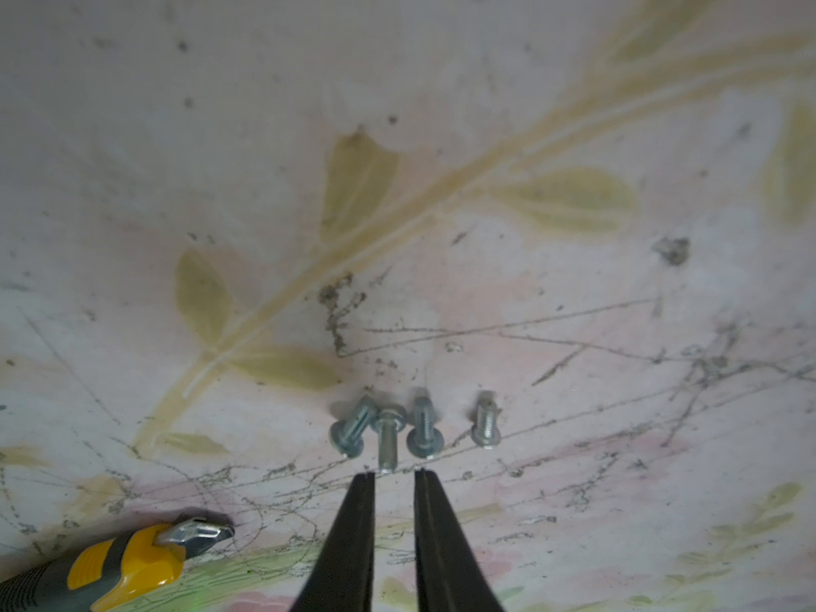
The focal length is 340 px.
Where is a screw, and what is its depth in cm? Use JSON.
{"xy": [426, 440], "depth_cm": 10.5}
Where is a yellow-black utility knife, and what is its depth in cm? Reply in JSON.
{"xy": [131, 564], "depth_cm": 13.5}
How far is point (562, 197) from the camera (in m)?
0.069
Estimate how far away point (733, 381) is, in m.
0.103
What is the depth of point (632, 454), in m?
0.125
